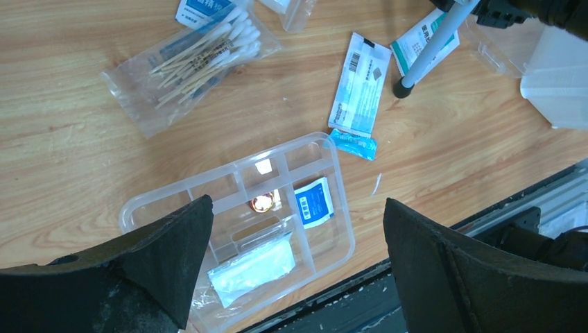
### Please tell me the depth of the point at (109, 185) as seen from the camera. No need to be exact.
Maybe 10 in.

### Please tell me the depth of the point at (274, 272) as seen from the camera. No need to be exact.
Maybe 13 in.

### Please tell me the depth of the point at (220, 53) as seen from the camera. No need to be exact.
Maybe 10 in.

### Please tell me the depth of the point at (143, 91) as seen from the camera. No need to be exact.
Maybe 9 in.

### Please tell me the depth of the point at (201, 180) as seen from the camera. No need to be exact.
Maybe 10 in.

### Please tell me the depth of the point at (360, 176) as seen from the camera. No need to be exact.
Maybe 14 in.

